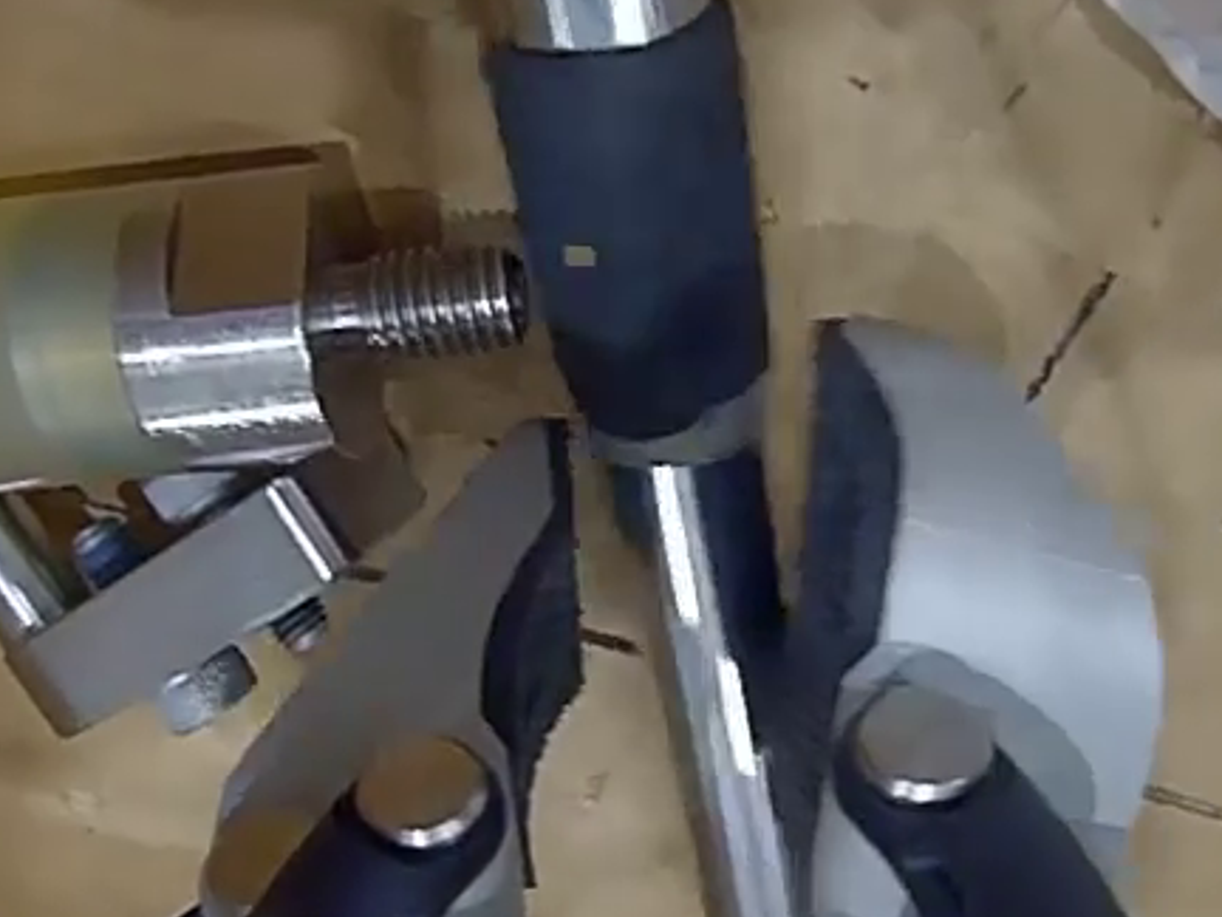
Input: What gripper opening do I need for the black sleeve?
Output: 1.9 centimetres
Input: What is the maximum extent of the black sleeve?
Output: 3.3 centimetres
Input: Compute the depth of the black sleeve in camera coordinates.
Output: 10.8 centimetres
